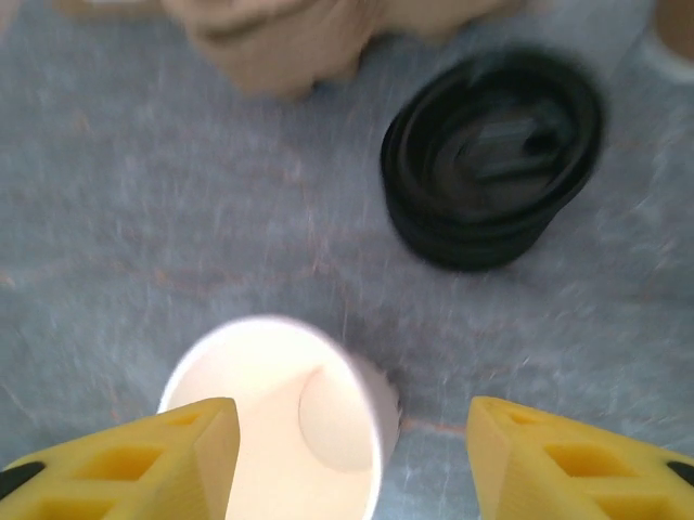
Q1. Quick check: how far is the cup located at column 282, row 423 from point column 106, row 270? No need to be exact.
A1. around 19 centimeters

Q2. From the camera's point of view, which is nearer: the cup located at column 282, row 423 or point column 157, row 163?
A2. the cup located at column 282, row 423

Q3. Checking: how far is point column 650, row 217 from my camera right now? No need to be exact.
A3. around 22 centimeters

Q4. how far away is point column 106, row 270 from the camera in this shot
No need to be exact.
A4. around 33 centimeters

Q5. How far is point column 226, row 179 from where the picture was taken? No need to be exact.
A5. around 31 centimeters

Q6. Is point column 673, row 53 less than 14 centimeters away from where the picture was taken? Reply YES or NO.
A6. NO

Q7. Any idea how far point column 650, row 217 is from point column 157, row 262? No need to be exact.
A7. around 32 centimeters

